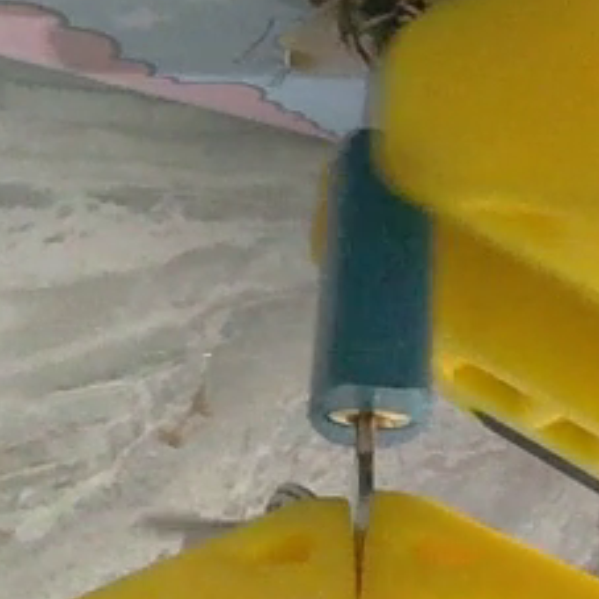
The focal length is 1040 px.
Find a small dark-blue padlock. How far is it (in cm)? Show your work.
Location: (370, 288)
Endpoints: (370, 130), (370, 412)
Apparent span = 412 - 130 = 282 px
True span ~ 2.6 cm
Depth = focal length * true span / apparent span = 1040 * 2.6 / 282 = 9.6 cm
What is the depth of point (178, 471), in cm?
15.1
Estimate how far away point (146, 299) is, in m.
0.152
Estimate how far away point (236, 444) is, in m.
0.161
